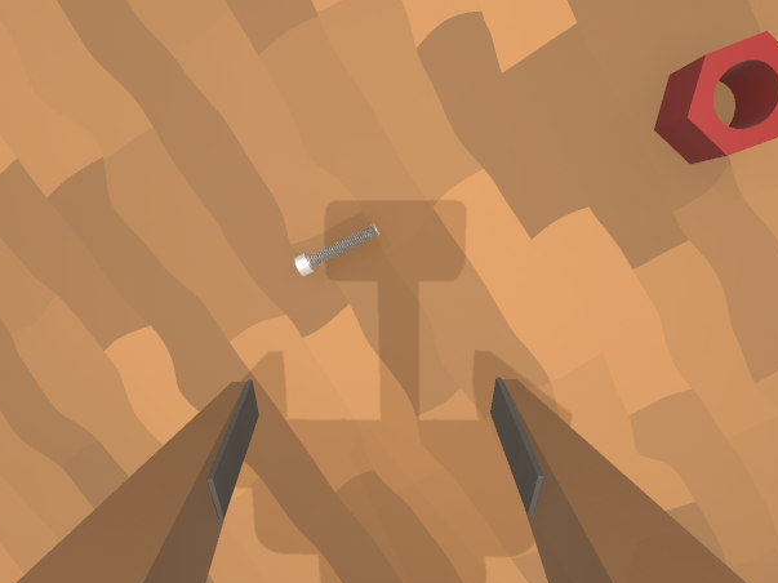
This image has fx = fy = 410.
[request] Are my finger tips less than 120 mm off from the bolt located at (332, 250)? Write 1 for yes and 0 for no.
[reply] 1
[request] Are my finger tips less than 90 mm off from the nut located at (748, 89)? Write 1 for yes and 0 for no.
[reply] 0
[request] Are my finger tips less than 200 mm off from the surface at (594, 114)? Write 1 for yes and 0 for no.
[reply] 1
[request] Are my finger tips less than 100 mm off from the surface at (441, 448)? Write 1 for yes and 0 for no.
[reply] 1
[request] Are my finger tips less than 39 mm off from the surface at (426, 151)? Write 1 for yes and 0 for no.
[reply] 0
